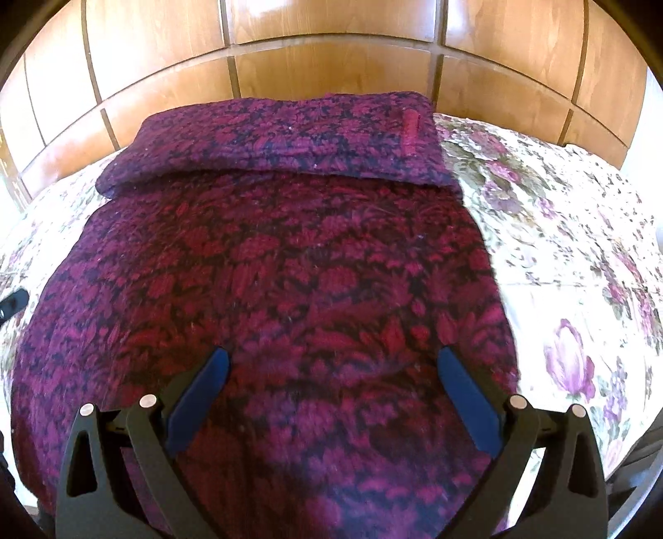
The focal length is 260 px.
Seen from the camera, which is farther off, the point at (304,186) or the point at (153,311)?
the point at (304,186)
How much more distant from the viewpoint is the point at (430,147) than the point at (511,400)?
14.5 cm
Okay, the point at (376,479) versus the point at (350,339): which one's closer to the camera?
the point at (376,479)
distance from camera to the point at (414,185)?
18.7 cm
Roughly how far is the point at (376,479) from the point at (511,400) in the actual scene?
5.9 cm
